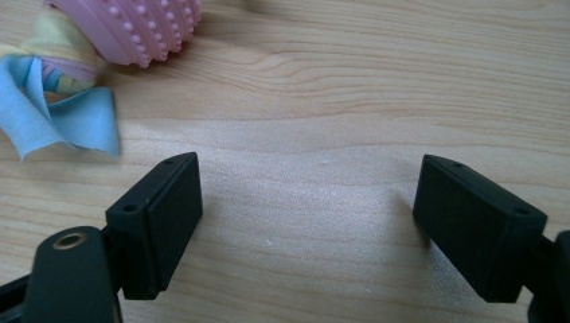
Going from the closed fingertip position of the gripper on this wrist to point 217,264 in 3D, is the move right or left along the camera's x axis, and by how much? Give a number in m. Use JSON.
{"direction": "left", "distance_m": 0.030}

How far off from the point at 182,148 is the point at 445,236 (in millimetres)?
93

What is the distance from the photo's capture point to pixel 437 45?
0.456ft

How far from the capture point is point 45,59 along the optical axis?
10.2cm

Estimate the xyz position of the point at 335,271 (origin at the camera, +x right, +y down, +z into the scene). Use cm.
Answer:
(1.6, 3.4, 9.2)

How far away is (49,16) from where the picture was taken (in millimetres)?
99

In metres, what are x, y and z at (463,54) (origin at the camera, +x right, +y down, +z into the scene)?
(0.084, -0.051, 0.136)

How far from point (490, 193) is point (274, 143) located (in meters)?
0.071

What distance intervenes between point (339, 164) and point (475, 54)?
9.0 centimetres

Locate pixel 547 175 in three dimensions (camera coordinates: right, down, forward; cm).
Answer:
(9.8, 0.5, 10.7)

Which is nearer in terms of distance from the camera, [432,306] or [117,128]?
[432,306]

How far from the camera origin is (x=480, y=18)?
0.148 metres

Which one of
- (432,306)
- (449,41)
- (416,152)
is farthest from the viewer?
(449,41)

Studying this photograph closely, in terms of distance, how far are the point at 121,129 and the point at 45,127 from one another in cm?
2.5

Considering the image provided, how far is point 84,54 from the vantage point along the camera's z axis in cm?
10.6

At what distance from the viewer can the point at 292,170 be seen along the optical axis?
4.25 inches

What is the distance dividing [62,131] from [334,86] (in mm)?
107

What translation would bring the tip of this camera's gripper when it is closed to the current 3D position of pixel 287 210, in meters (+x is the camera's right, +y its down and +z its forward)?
(-0.008, 0.008, -0.011)

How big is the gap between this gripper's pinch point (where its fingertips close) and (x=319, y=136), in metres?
0.019

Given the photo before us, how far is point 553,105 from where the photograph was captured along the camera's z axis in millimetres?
122

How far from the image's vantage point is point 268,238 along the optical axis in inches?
3.80

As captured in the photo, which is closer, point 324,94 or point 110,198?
point 110,198

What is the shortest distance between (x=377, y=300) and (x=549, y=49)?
0.145 m

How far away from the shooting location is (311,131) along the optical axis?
0.116 m

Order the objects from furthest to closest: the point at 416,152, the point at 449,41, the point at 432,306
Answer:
the point at 449,41 > the point at 416,152 > the point at 432,306

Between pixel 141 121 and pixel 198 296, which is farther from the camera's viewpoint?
pixel 141 121

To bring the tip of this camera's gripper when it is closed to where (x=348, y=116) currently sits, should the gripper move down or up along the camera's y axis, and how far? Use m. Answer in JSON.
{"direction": "up", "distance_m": 0.027}
